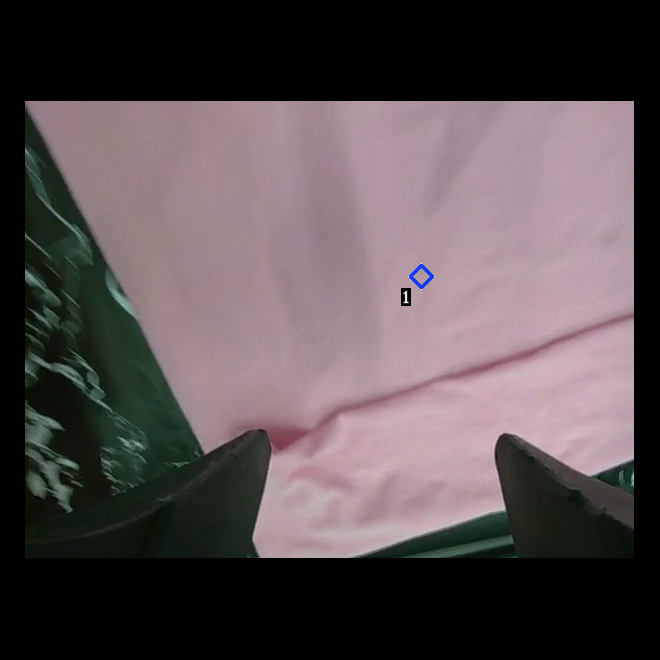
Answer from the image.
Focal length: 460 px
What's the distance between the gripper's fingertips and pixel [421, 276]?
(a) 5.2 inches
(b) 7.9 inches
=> (a) 5.2 inches
